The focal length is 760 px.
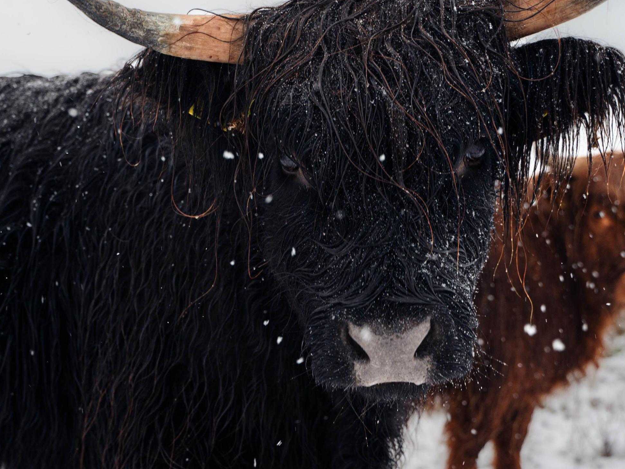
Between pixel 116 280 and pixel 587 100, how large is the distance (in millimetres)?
1377

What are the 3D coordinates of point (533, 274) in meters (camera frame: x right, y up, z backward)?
(1.26, -0.23, -4.65)

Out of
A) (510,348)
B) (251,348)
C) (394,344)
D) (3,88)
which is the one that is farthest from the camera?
(510,348)

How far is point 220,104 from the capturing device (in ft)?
6.40

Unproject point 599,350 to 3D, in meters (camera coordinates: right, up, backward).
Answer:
(1.77, -0.73, -5.08)

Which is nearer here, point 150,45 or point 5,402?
point 150,45

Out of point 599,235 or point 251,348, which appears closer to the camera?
point 251,348

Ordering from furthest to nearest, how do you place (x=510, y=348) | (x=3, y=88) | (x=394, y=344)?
(x=510, y=348), (x=3, y=88), (x=394, y=344)

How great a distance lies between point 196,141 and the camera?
2.00m

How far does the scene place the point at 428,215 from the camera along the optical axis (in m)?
1.73

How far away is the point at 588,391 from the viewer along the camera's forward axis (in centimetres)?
804

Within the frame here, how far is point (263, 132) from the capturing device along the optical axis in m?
1.85

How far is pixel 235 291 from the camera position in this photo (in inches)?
79.8

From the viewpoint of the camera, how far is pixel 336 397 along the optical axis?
205cm

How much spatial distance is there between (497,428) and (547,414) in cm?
294

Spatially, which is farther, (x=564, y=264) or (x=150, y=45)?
(x=564, y=264)

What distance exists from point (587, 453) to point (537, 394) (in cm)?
175

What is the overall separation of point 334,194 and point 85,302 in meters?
0.93

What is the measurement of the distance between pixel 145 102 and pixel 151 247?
41 centimetres

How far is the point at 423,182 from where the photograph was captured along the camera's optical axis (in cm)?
175

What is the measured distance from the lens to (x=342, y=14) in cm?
192

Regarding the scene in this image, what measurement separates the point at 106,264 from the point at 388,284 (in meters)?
0.94

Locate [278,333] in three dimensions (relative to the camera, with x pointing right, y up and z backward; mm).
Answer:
(-91, -265, -2026)
